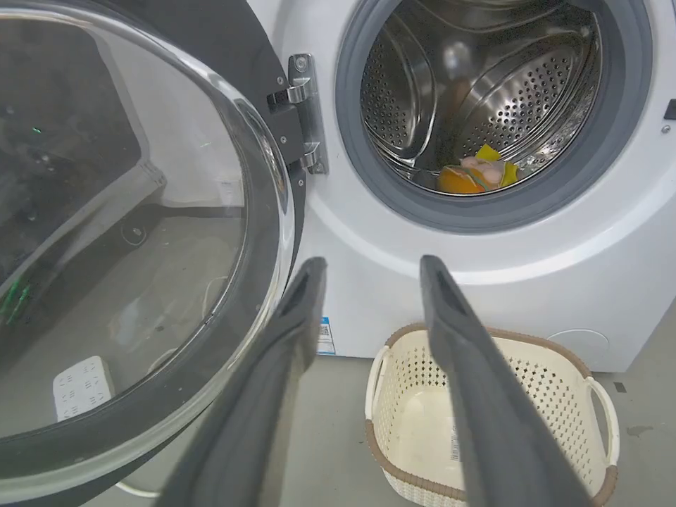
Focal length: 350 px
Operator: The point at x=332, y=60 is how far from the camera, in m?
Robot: 0.380 metres.
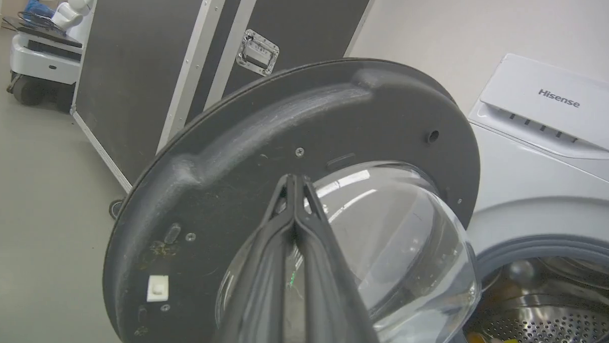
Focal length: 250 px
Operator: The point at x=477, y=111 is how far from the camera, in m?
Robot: 0.431 metres.
